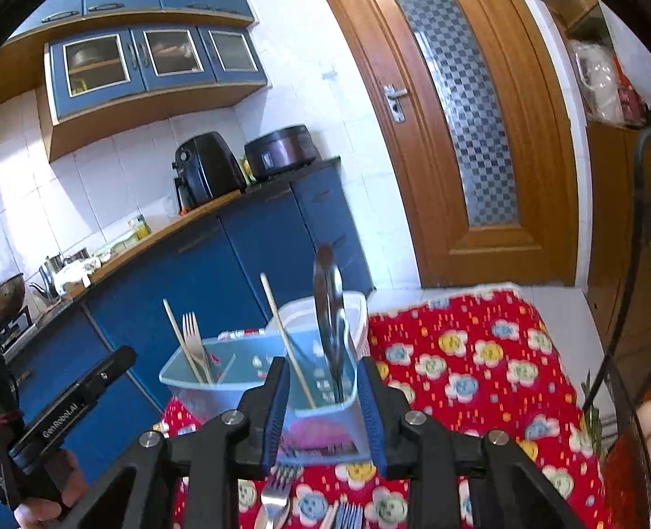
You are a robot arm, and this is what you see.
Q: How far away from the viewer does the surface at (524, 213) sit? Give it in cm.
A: 102.3 cm
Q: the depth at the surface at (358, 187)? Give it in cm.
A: 139.3 cm
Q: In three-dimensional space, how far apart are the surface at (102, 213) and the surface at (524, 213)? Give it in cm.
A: 178.5 cm
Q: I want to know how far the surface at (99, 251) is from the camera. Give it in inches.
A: 33.4 in
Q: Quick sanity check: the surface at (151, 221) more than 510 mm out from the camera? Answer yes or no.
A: yes
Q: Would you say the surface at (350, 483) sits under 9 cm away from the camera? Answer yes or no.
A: no
